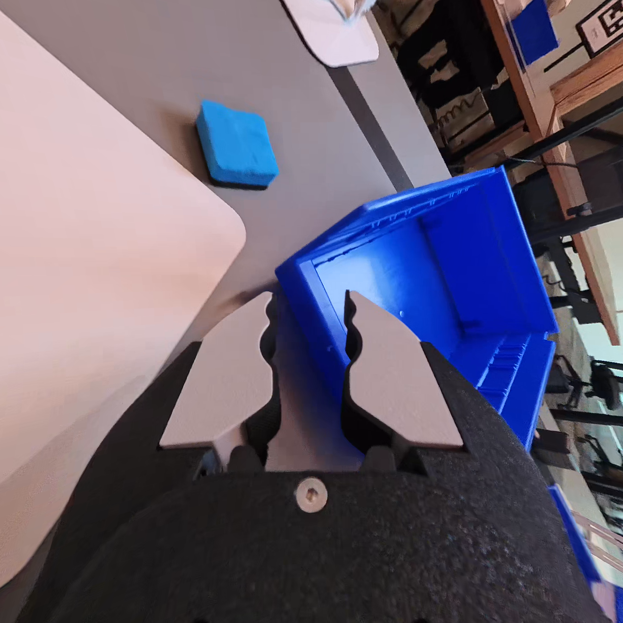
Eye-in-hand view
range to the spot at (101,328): 14.1 cm
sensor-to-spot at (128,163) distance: 16.3 cm
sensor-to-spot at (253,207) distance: 21.2 cm
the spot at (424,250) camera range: 35.4 cm
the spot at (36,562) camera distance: 11.5 cm
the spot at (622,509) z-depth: 320.3 cm
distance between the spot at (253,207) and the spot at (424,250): 24.6 cm
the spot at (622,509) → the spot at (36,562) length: 551.0 cm
